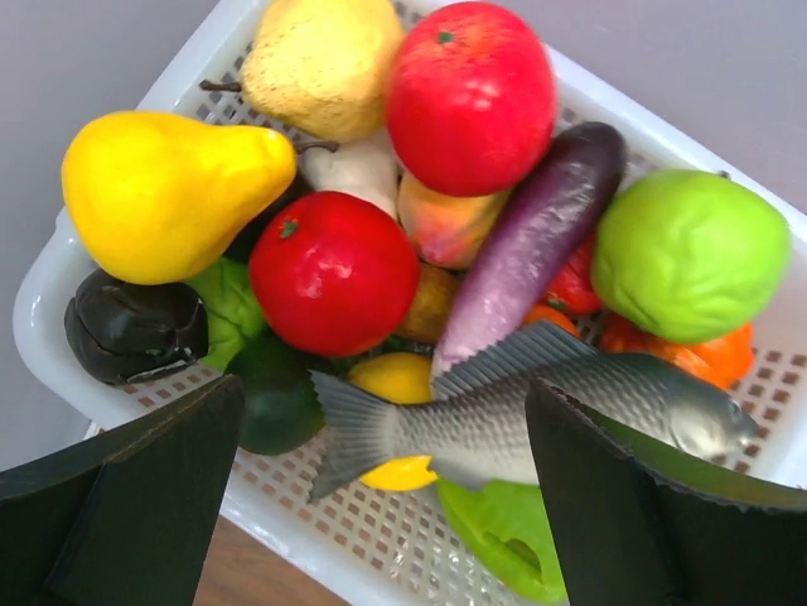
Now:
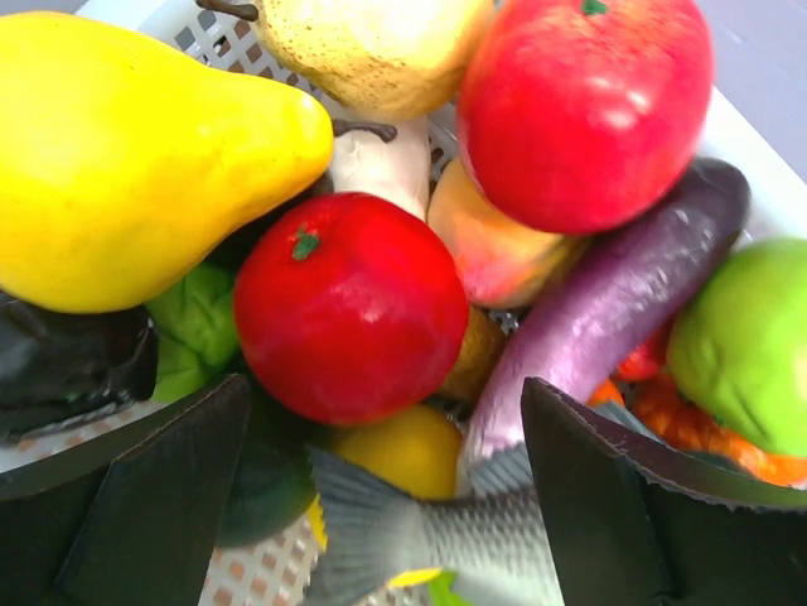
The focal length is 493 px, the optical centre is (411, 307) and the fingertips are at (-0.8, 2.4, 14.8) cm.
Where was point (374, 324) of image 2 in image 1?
[340, 276]
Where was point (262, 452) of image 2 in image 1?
[280, 377]
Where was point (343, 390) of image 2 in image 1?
[329, 328]
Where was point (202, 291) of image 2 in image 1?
[235, 281]
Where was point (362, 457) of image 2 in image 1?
[360, 382]
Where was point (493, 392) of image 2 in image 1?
[448, 323]
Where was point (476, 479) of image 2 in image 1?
[439, 387]
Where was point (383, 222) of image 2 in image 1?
[338, 206]
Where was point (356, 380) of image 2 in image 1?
[334, 317]
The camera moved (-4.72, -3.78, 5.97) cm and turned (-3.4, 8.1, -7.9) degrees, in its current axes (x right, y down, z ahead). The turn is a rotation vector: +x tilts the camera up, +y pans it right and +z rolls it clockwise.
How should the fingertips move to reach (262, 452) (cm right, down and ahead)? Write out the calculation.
In image 1: (280, 377)
Lens distortion: small
Without the rotation = (280, 377) rotated by (3.4, -8.1, 7.9) degrees = (196, 326)
Shift in y = 326 - 452 = -126 px
Pixels from centre = 326 - 307 = 19 px
Depth = (focal length * move down - pixels from centre * move ahead) / shift = (493 * (-3.78) - 19 * 5.97) / (-126) = (-1863.54 - 113.43) / (-126) = -1976.97 / (-126) = 15.7 cm
Right of the camera = (x - centre x) * depth / focal length = (262 - 411) * 15.7 / 493 = -4.7 cm
Down from the camera = (y - centre y) * depth / focal length = (452 - 307) * 15.7 / 493 = 4.6 cm
From the fingertips = (right, down, depth) - fingertips = (-4.7, 4.6, 15.7) - (-0.8, 2.4, 14.8) = (-3.9, 2.2, 0.9) cm
Would closing now pinch that exact spot? no
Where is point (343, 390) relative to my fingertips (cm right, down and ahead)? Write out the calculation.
In image 1: (329, 328)
Lens distortion: small
Without the rotation = (329, 328) rotated by (3.4, -8.1, 7.9) degrees = (255, 282)
Shift in y = 282 - 390 = -108 px
Pixels from centre = 282 - 307 = -25 px
Depth = (focal length * move down - pixels from centre * move ahead) / shift = (493 * (-3.78) - (-25) * 5.97) / (-108) = (-1863.54 - (-149.25)) / (-108) = -1714.29 / (-108) = 15.9 cm
Right of the camera = (x - centre x) * depth / focal length = (343 - 411) * 15.9 / 493 = -2.2 cm
Down from the camera = (y - centre y) * depth / focal length = (390 - 307) * 15.9 / 493 = 2.7 cm
From the fingertips = (right, down, depth) - fingertips = (-2.2, 2.7, 15.9) - (-0.8, 2.4, 14.8) = (-1.4, 0.3, 1.1) cm
Would closing now pinch that exact spot? yes
